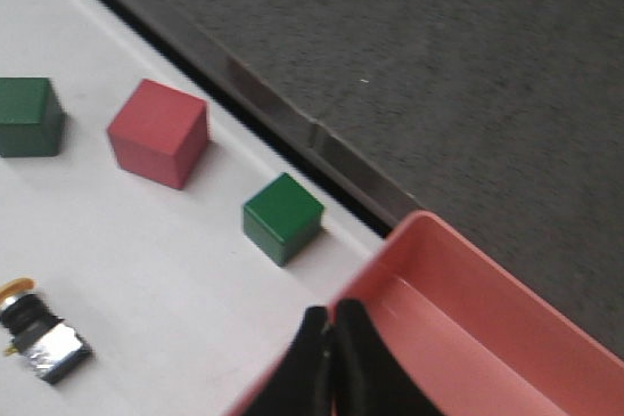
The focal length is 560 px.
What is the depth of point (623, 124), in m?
0.487
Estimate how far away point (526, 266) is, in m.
0.405
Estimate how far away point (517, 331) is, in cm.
41.4
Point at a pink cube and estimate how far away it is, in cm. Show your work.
Location: (157, 132)
Edges: (116, 115), (202, 150)
Apparent span = sqrt((202 - 116)^2 + (150 - 115)^2) = 93 px
True span ≈ 7.9 cm
Distance = focal length * true span / apparent span = 560 * 7.9 / 93 = 47.6 cm
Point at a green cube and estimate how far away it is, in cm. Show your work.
Location: (281, 218)
Edges: (257, 244), (306, 192)
Apparent span = sqrt((306 - 257)^2 + (244 - 192)^2) = 71 px
True span ≈ 6.1 cm
Distance = focal length * true span / apparent span = 560 * 6.1 / 71 = 48.1 cm
